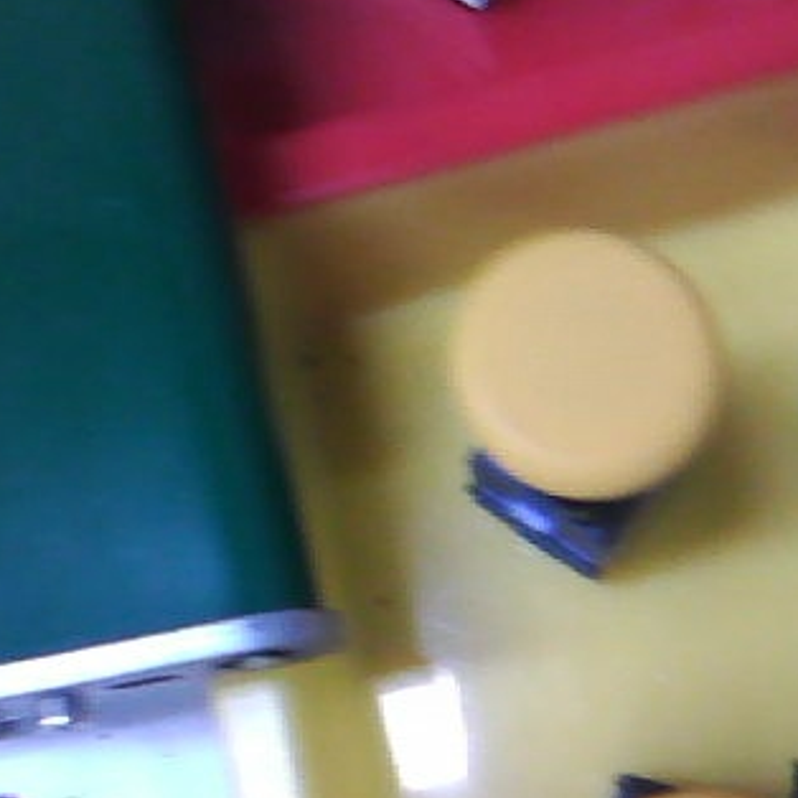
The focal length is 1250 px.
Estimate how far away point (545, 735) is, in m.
0.244
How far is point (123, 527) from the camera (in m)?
0.189
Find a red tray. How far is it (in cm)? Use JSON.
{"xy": [351, 80], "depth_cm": 26.5}
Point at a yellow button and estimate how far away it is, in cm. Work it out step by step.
Pixel: (585, 354)
Endpoints: (557, 232), (610, 496)
Size in pixels = sqrt((610 - 557)^2 + (496 - 232)^2) = 269 px
Physical size ≈ 3.9 cm
Depth = focal length * physical size / size in pixels = 1250 * 3.9 / 269 = 18.1 cm
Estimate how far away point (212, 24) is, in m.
0.271
